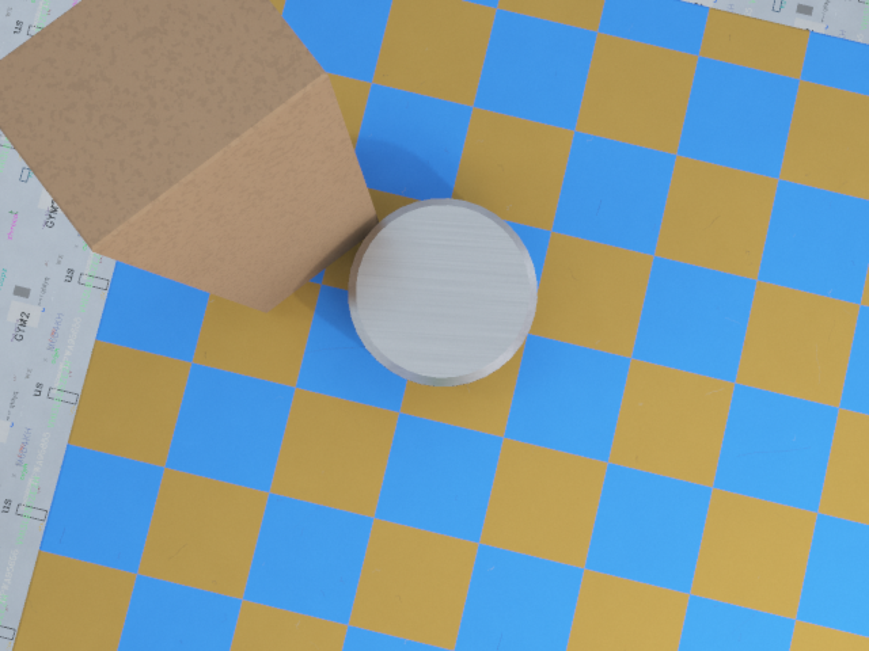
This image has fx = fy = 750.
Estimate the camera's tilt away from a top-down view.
Around 3°.
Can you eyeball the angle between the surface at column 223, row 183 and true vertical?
Around 0°.
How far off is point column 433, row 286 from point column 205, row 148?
Around 6.5 inches.
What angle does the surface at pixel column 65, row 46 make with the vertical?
Around 90°.
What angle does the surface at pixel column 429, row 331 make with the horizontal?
Around 0°.
